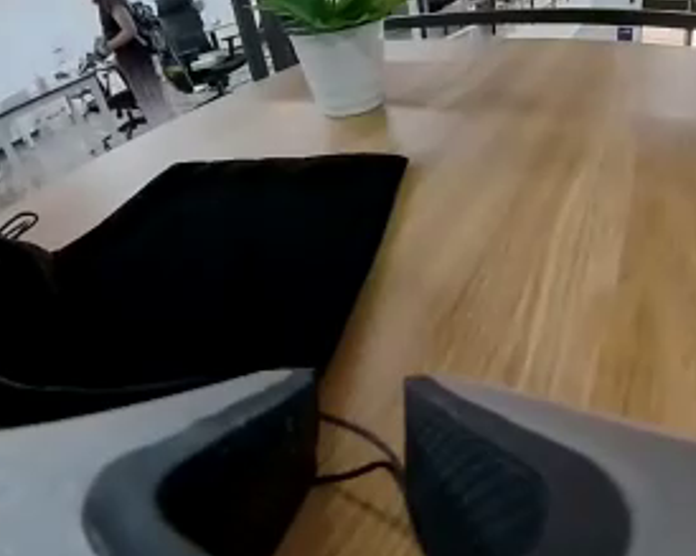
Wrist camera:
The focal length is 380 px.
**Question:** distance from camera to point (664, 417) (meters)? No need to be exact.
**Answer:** 0.12 m

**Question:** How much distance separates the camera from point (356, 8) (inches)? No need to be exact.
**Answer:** 12 in

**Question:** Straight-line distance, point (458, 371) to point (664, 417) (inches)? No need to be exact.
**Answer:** 3 in

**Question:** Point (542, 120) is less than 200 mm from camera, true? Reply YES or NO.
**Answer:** NO

